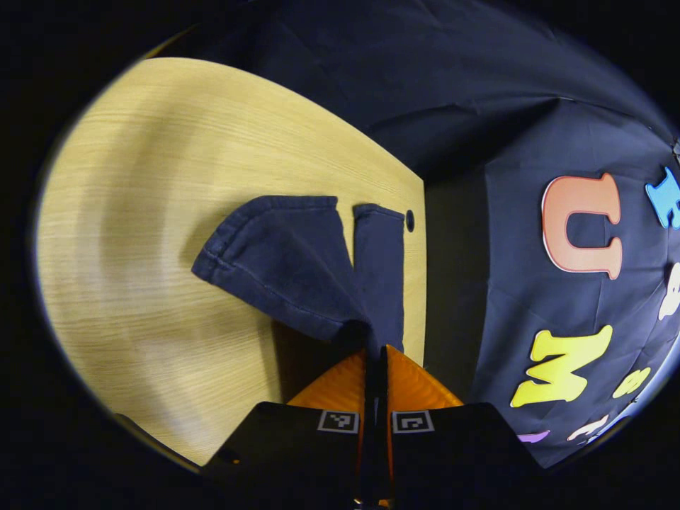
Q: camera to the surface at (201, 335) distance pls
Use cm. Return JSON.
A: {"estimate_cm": 13.5}
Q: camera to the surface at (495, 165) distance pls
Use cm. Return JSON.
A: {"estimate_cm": 44.2}
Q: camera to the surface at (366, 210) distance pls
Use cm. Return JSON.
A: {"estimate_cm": 31.6}
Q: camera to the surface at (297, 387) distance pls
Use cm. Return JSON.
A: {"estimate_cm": 20.6}
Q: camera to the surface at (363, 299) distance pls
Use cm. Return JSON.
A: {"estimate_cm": 31.5}
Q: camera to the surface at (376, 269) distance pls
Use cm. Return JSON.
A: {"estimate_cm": 35.0}
